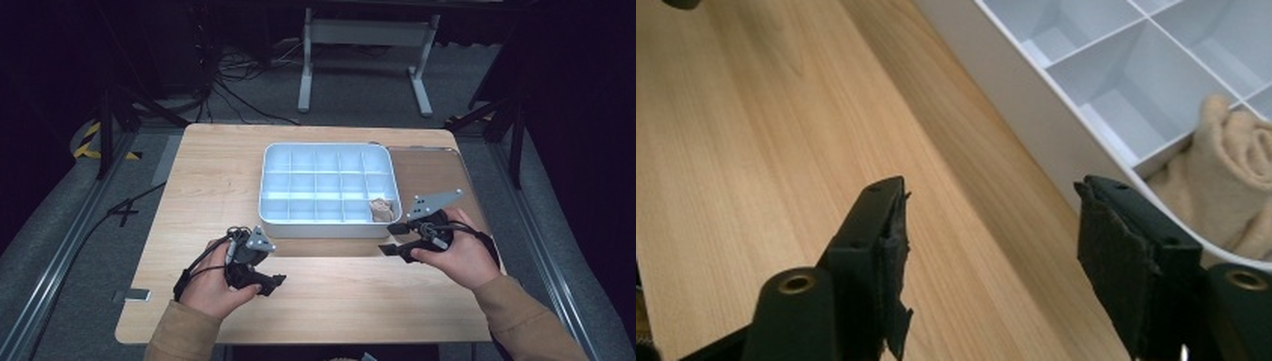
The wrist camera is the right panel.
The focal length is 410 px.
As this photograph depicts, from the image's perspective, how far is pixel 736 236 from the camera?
0.748 ft

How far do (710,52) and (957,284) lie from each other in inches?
9.51

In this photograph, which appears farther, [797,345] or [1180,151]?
[1180,151]

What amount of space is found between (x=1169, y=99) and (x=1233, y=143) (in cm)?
6.9

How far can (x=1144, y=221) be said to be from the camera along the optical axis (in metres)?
0.077

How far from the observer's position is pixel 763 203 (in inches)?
9.30

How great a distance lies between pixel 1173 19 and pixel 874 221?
21.8 centimetres

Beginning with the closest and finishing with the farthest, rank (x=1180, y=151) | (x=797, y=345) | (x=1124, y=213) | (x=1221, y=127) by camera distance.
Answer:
(x=797, y=345) < (x=1124, y=213) < (x=1221, y=127) < (x=1180, y=151)

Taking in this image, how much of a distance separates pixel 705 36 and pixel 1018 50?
250 millimetres

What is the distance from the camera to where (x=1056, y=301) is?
0.662 feet

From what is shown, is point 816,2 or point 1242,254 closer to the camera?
point 1242,254

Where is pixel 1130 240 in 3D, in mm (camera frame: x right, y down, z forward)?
(33, 11, 75)

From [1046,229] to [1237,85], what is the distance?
15.3 cm

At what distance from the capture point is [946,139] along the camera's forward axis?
0.810ft

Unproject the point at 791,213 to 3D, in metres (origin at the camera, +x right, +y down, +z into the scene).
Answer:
(-0.092, 0.018, 0.232)

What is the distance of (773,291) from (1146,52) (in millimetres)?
215

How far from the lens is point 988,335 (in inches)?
7.77

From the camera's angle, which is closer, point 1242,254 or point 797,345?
point 797,345

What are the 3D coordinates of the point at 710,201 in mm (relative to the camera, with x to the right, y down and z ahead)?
(-142, 12, 239)

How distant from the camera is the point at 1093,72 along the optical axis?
0.722ft

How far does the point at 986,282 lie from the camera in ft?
0.684

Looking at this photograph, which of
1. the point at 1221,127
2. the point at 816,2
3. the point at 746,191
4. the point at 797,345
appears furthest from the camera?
the point at 816,2

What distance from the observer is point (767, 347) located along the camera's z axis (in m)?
0.054
